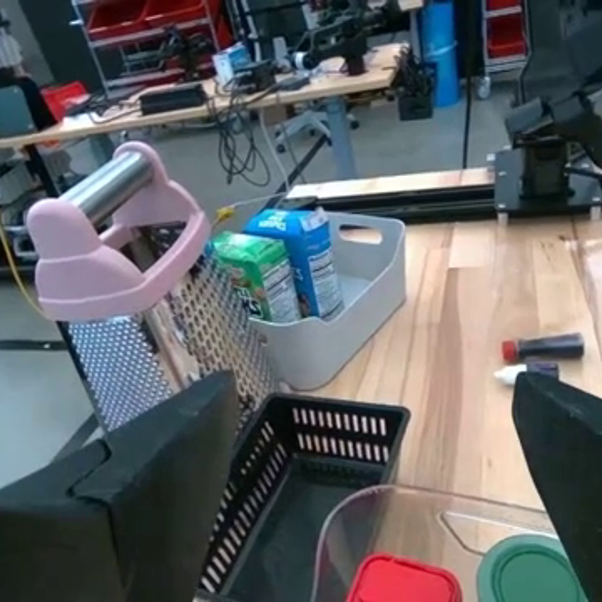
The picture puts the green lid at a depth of 8.4 inches.
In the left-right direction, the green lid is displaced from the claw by 2.6 inches to the right.
